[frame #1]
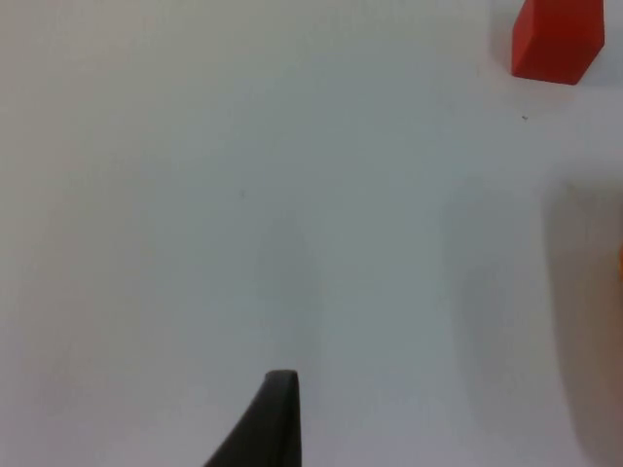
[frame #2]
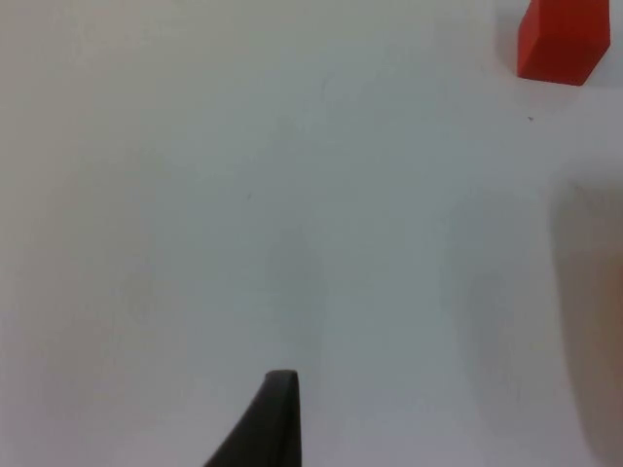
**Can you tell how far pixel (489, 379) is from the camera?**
It's 0.370 m away.

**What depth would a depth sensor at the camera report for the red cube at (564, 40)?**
0.414 m or so.

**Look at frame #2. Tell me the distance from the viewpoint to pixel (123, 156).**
0.427 m or so.

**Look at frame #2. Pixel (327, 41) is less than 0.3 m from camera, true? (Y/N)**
N.

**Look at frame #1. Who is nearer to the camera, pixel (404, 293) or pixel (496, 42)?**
It looks like pixel (404, 293) is nearer.

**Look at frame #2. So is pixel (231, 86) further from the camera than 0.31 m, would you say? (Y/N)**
Y.

